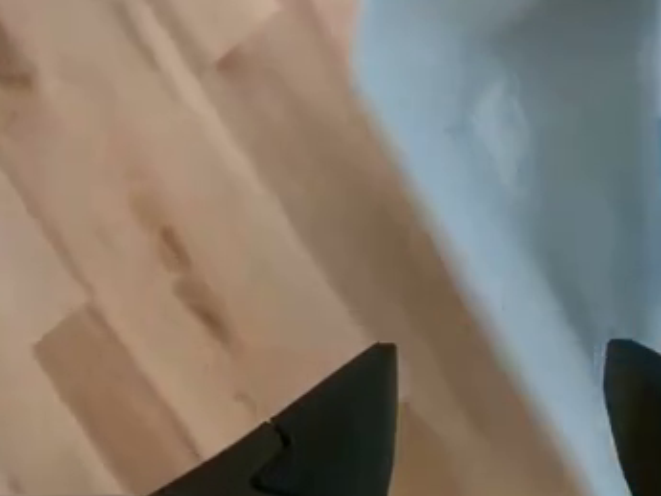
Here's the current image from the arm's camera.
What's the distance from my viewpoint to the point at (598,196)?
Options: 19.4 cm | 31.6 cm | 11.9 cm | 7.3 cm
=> 19.4 cm
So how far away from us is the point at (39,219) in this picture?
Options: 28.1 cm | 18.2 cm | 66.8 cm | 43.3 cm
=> 28.1 cm
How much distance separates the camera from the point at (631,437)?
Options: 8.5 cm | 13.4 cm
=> 8.5 cm
